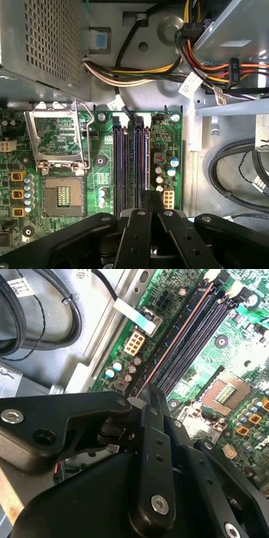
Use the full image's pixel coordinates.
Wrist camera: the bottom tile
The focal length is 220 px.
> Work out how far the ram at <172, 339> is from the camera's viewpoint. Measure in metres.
0.168m
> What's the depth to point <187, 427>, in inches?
9.3in
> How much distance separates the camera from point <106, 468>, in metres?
0.077m
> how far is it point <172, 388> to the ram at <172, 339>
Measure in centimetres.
5.7cm
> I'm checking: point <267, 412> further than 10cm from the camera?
yes
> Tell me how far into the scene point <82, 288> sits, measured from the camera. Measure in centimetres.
19.0cm
